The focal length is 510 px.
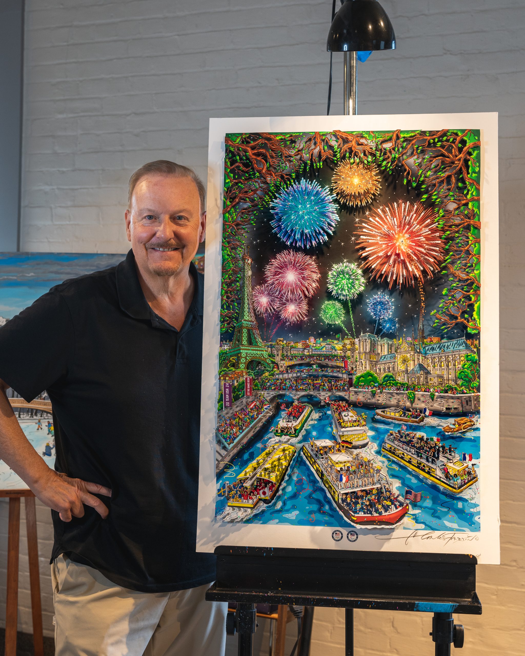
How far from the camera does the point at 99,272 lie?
4.04ft

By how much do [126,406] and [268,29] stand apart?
5.09ft

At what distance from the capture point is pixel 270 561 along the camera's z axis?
97 cm

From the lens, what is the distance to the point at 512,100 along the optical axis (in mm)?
1734

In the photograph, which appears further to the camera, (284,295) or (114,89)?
(114,89)

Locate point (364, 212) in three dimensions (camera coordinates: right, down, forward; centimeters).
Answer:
(21, -24, 104)

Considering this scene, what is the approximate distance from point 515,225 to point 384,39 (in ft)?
2.99

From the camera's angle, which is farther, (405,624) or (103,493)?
(405,624)

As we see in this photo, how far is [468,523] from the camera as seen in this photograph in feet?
3.17

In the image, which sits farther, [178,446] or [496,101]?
[496,101]

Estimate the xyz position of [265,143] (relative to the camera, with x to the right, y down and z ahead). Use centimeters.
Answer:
(1, -38, 106)

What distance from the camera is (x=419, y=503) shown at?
98 centimetres

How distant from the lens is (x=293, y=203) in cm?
105

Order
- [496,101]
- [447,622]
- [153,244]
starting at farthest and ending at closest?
[496,101] → [153,244] → [447,622]

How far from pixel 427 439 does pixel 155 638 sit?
0.80 m

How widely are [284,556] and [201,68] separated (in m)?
1.78

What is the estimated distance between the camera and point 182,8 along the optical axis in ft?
6.51

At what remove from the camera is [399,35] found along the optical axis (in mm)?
1813

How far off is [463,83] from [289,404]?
1412 millimetres

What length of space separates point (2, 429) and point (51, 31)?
1.76 m

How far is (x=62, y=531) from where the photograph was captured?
3.88 feet

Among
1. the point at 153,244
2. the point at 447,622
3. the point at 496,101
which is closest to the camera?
the point at 447,622

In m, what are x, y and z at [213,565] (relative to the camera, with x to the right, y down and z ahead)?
(-0.12, 0.57, 1.21)
